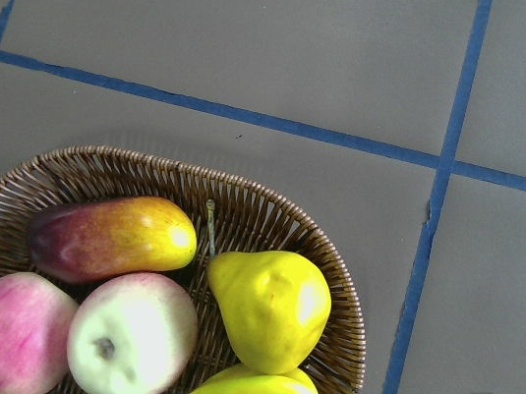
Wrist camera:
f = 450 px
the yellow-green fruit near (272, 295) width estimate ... 0.067 meters.
